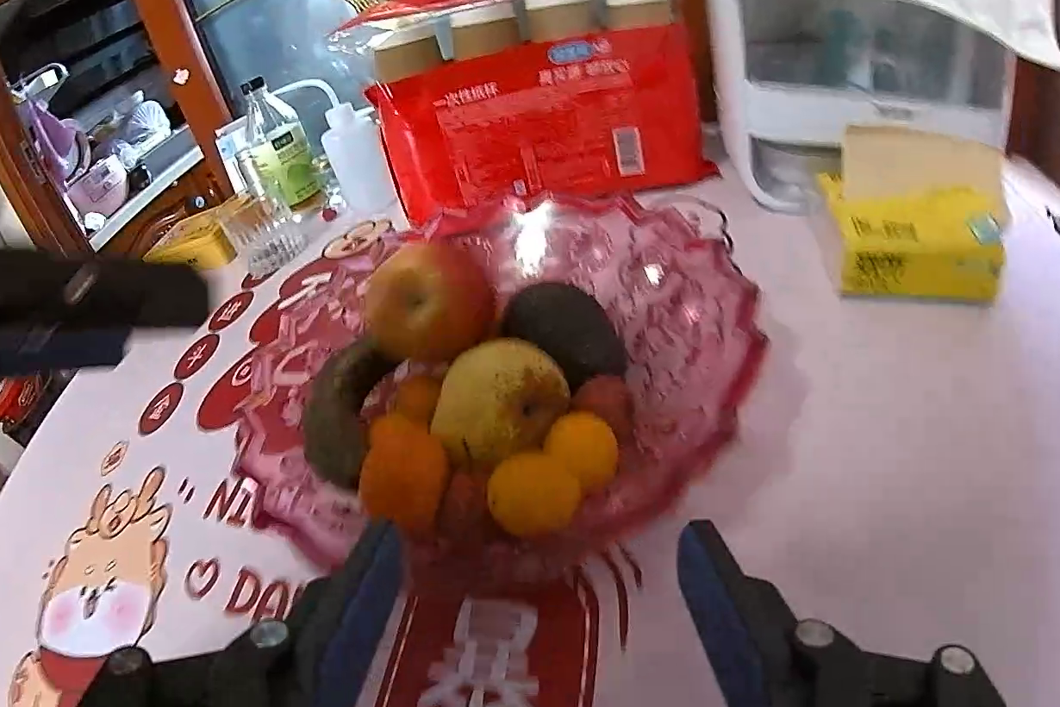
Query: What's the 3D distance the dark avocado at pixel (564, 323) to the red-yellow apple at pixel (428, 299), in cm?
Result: 7.0
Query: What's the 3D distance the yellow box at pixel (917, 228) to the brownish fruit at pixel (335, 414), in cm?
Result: 36.8
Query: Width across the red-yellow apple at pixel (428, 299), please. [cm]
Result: 6.9
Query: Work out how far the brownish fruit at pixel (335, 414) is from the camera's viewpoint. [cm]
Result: 24.9
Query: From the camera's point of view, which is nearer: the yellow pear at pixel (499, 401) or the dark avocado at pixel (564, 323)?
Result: yellow pear
